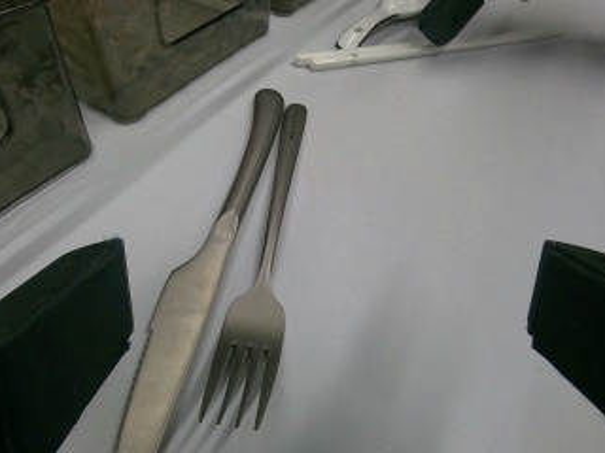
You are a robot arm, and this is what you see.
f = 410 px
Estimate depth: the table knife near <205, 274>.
Around 170 millimeters.

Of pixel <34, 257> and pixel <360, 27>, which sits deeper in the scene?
Pixel <360, 27> is deeper.

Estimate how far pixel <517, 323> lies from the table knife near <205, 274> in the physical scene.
Looks like 133 millimeters.

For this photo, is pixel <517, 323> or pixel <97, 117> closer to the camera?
Pixel <517, 323>.

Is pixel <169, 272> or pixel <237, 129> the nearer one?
Pixel <169, 272>.

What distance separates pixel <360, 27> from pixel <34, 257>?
Close to 267 millimeters.

